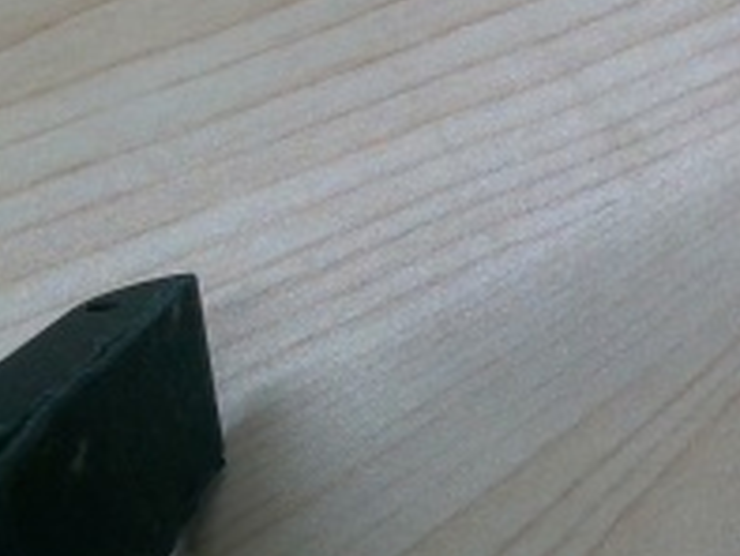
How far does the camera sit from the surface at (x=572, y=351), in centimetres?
10.3 cm.
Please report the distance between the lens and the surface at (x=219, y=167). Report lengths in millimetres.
124 mm.
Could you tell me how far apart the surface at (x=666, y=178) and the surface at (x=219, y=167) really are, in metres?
0.064 m.
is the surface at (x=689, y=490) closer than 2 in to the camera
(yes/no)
No.
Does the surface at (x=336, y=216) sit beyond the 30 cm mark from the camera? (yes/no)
No.
